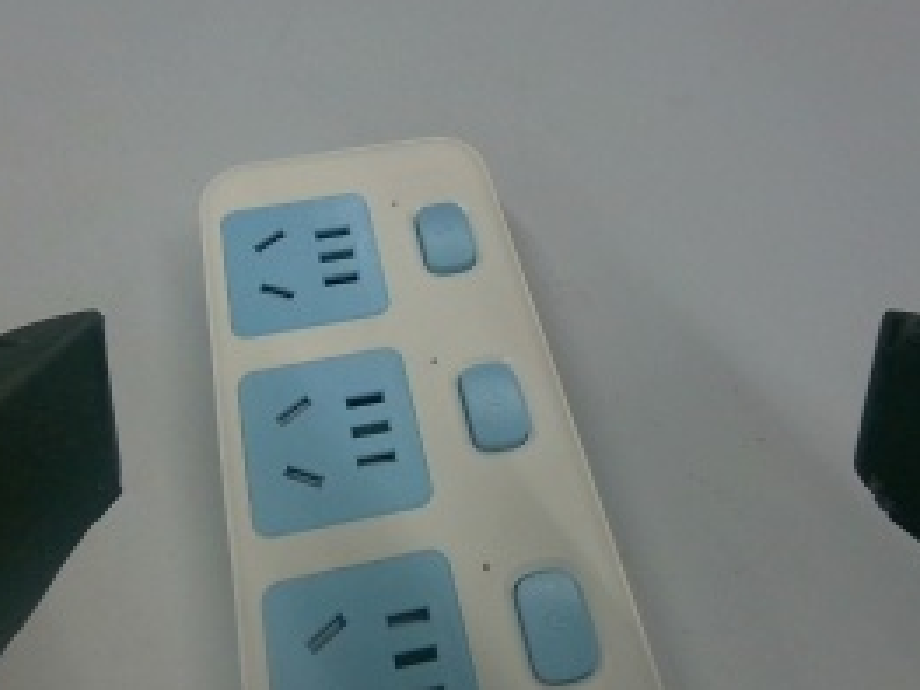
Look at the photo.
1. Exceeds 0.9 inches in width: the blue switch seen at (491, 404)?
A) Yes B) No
B
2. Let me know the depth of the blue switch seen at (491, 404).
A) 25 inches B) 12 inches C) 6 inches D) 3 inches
C
